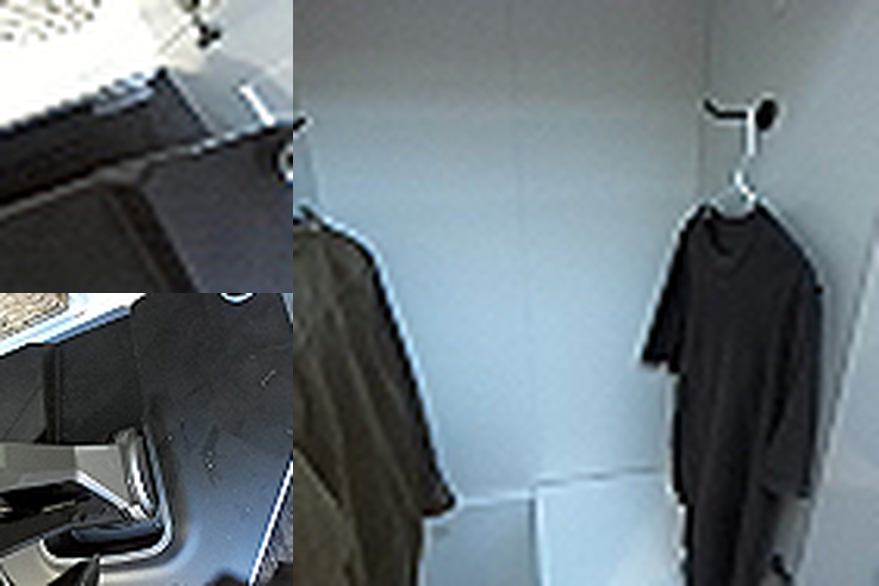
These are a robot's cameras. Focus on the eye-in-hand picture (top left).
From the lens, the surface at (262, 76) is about 0.77 meters away.
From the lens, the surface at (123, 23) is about 0.87 meters away.
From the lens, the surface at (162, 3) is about 0.83 meters away.
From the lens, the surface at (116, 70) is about 0.84 meters away.
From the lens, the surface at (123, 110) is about 0.91 meters away.
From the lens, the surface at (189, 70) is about 0.85 meters away.
